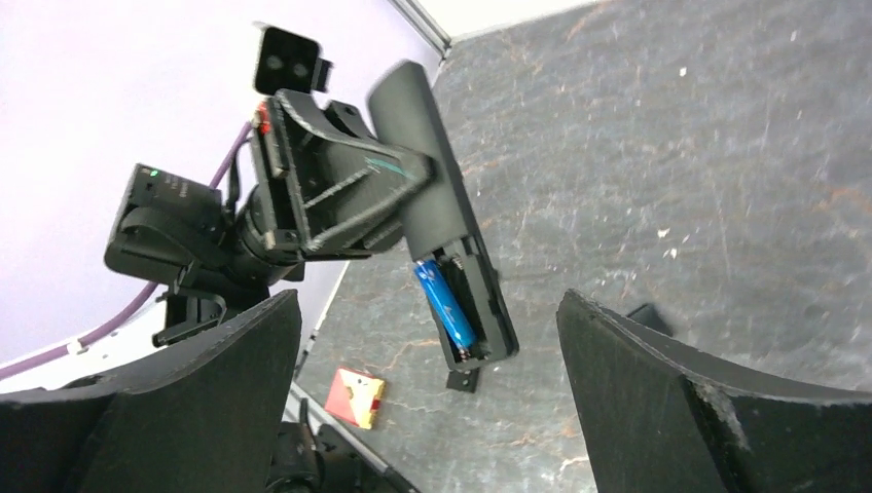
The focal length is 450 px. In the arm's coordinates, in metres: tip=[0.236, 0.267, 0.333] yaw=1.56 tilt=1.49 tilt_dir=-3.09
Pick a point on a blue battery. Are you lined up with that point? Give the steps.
Blue battery: pixel (443, 301)
Going straight down, the gripper lands at: (519, 345)
Offset right in the picture ≈ -0.025 m
Offset up in the picture ≈ 0.022 m
Picture right, in the arm's axes = (cos(yaw), sin(yaw)) = (cos(1.56), sin(1.56)) = (0.011, 1.000)
Picture up, in the arm's axes = (-sin(yaw), cos(yaw)) = (-1.000, 0.011)
Move = offset right · picture right + offset up · picture up = -0.025 · (0.011, 1.000) + 0.022 · (-1.000, 0.011) = (-0.022, -0.025) m
New position = tip + move = (0.236, 0.267) + (-0.022, -0.025) = (0.214, 0.242) m
Distance to move = √((-0.022)² + (-0.025)²) = 0.033 m
Lined up (within 0.02 m)? 0.033 ≥ 0.02, so no
